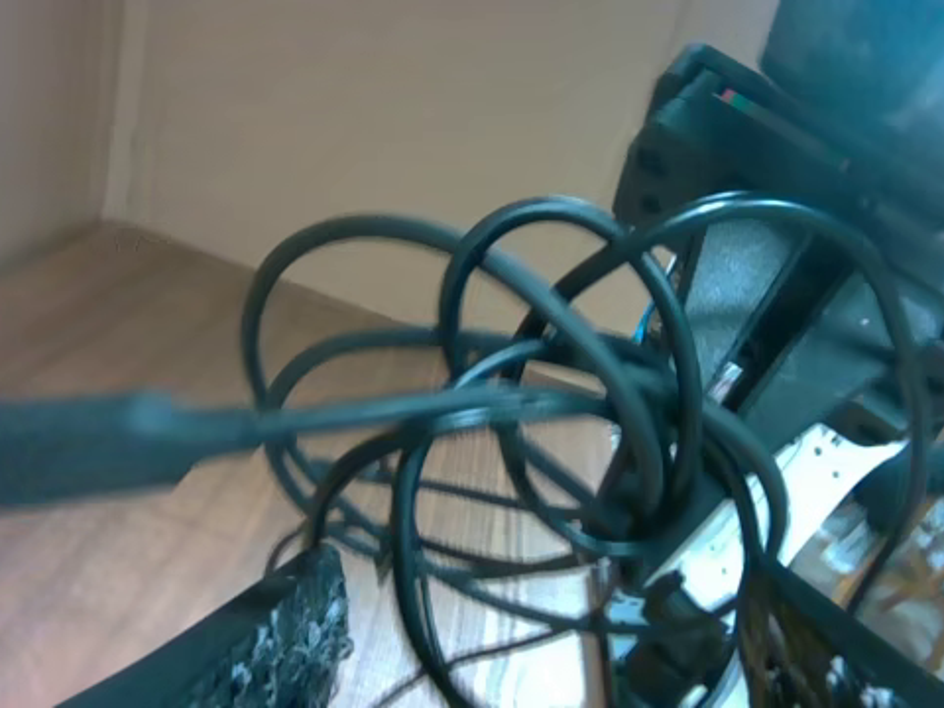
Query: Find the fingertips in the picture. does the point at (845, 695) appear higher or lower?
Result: lower
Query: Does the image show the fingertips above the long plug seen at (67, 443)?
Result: no
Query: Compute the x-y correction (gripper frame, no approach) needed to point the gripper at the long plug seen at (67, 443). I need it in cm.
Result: 6.4 to the left, then 2.4 up
